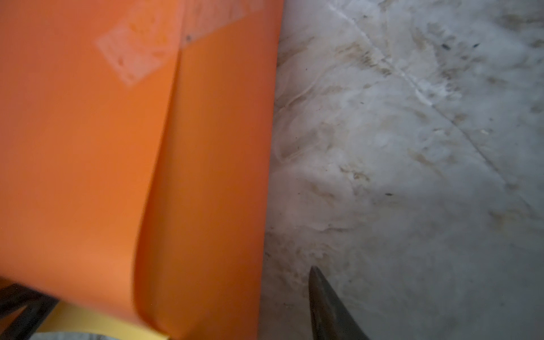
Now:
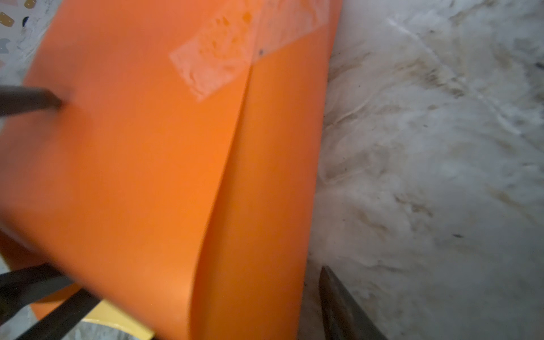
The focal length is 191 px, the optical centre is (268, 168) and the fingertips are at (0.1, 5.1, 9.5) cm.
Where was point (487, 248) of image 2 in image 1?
[409, 201]
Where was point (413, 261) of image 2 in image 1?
[356, 220]
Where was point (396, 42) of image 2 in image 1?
[336, 27]
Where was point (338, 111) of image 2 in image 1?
[289, 94]
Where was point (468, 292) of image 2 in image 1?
[396, 238]
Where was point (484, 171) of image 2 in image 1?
[407, 138]
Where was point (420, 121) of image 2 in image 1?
[358, 99]
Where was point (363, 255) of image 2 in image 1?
[316, 221]
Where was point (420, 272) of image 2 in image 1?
[361, 228]
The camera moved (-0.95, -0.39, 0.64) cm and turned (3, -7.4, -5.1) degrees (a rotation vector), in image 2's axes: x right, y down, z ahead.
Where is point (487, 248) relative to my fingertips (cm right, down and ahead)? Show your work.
Match in image 1: (409, 201)
Lens distortion: small
Without the rotation = (409, 201) rotated by (-3, 7.4, 5.1) degrees = (449, 231)
Parallax in x = 449 - 487 = -38 px
Pixels from centre = 449 - 268 = 181 px
Depth = (focal length · move right - pixels from centre · move ahead) / parallax = (191 · (-0.95) - 181 · 0.64) / (-38) = (-181.45 - 115.84) / (-38) = -297.29 / (-38) = 7.8 cm
Right of the camera ≈ 9.0 cm
Down from the camera ≈ 3.1 cm
Offset = (right, down, depth) - fingertips = (9.0, 3.1, 7.8) - (0.1, 5.1, 9.5) = (8.9, -2.0, -1.7) cm
Between the fingers? no
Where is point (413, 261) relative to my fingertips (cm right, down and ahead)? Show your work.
Match in image 1: (356, 220)
Lens distortion: small
Without the rotation = (356, 220) rotated by (-3, 7.4, 5.1) degrees = (384, 245)
Parallax in x = 384 - 413 = -29 px
Pixels from centre = 384 - 268 = 116 px
Depth = (focal length · move right - pixels from centre · move ahead) / parallax = (191 · (-0.95) - 116 · 0.64) / (-29) = (-181.45 - 74.24) / (-29) = -255.69 / (-29) = 8.8 cm
Right of the camera ≈ 6.7 cm
Down from the camera ≈ 4.0 cm
Offset = (right, down, depth) - fingertips = (6.7, 4.0, 8.8) - (0.1, 5.1, 9.5) = (6.6, -1.1, -0.7) cm
Between the fingers? no
